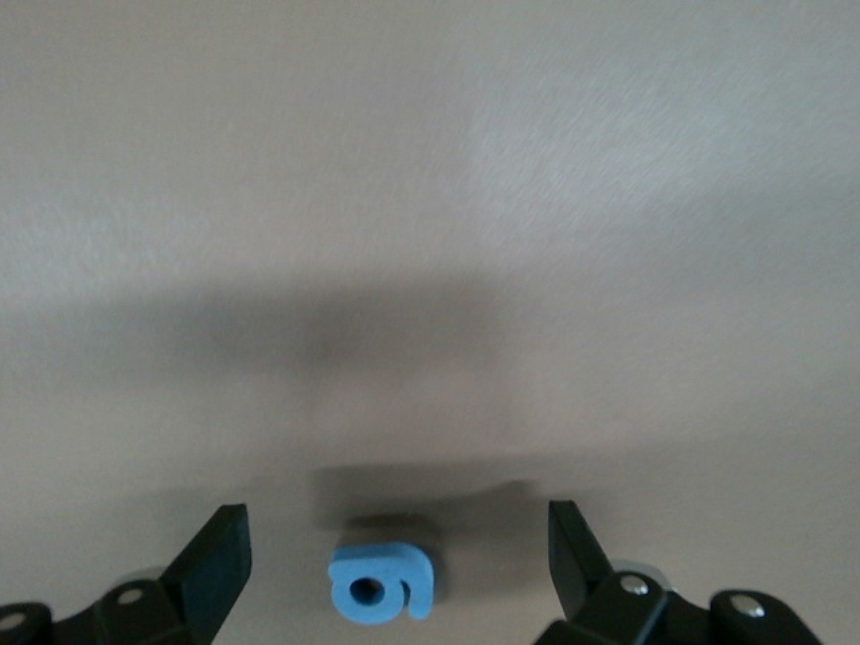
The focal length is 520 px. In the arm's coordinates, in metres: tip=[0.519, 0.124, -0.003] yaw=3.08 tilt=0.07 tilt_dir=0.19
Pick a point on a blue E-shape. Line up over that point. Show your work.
Blue E-shape: at (378, 578)
Where the gripper would land: (400, 507)
Offset right in the image ≈ -0.006 m
Offset up in the image ≈ -0.019 m
Image right, in the arm's axes = (cos(yaw), sin(yaw)) = (cos(3.08), sin(3.08)) = (-0.998, 0.062)
Image up, in the arm's axes = (-sin(yaw), cos(yaw)) = (-0.062, -0.998)
Move = offset right × image right + offset up × image up = -0.006 × (-0.998, 0.062) + (-0.019) × (-0.062, -0.998) = (0.007, 0.019) m
Target = tip + move = (0.519, 0.124) + (0.007, 0.019) = (0.526, 0.143) m
Length of the move = √(0.007² + 0.019²) = 0.02025 m
Already lined up (within 0.02 m)? 0.02025 ≥ 0.02, so no
